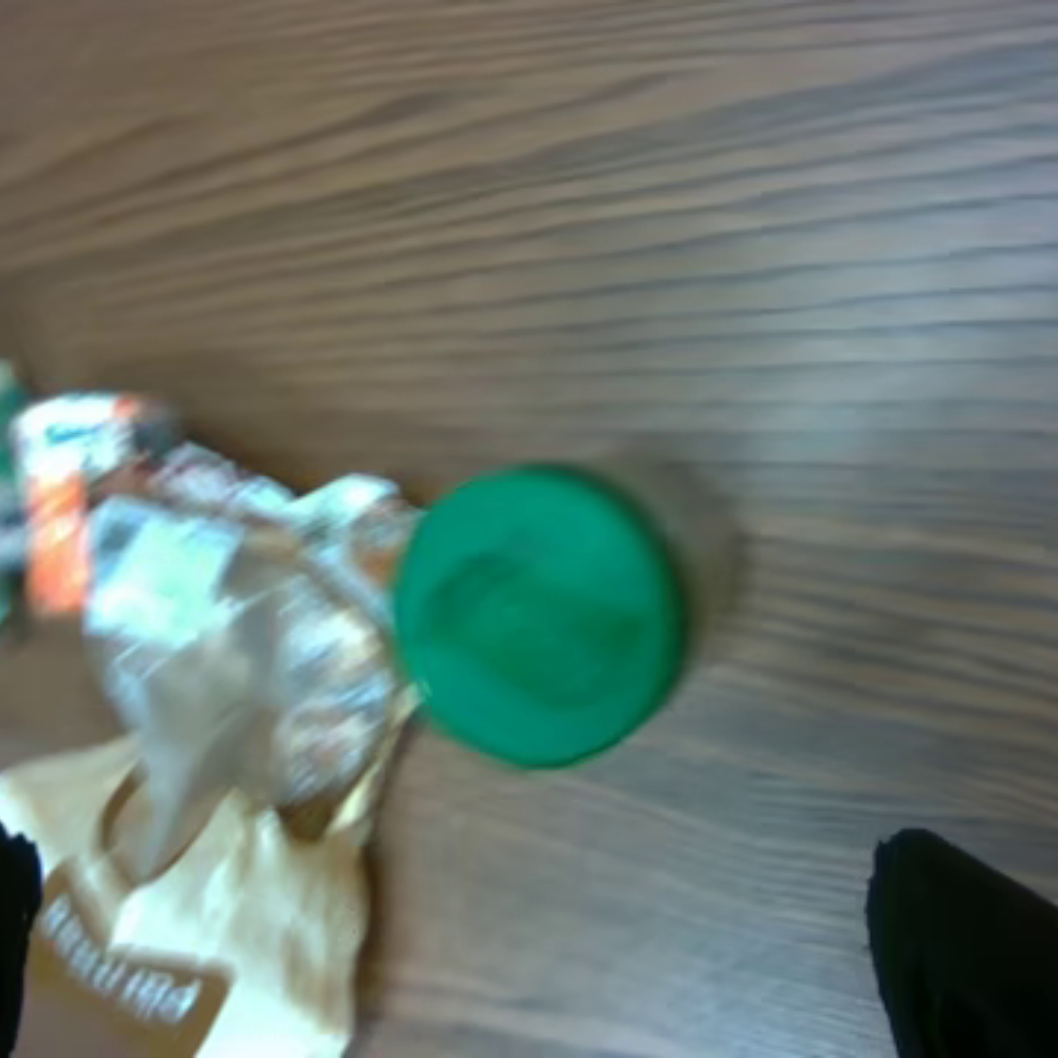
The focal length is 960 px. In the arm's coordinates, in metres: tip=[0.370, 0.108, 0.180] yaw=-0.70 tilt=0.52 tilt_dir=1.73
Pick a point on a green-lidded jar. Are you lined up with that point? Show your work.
Green-lidded jar: pixel (548, 606)
Going straight down, the gripper lands at: (682, 650)
Offset right in the picture ≈ -0.028 m
Offset up in the picture ≈ 0.007 m
Picture right, in the arm's axes = (cos(yaw), sin(yaw)) = (cos(-0.70), sin(-0.70)) = (0.765, -0.644)
Picture up, in the arm's axes = (-sin(yaw), cos(yaw)) = (0.644, 0.765)
Move = offset right * picture right + offset up * picture up = -0.028 * (0.765, -0.644) + 0.007 * (0.644, 0.765) = (-0.017, 0.023) m
Goal = tip + move = (0.370, 0.108) + (-0.017, 0.023) = (0.353, 0.131) m
Length of the move = sqrt((-0.017)^2 + 0.023^2) = 0.029 m
Lined up (within 0.02 m)? 0.029 >= 0.02, so no
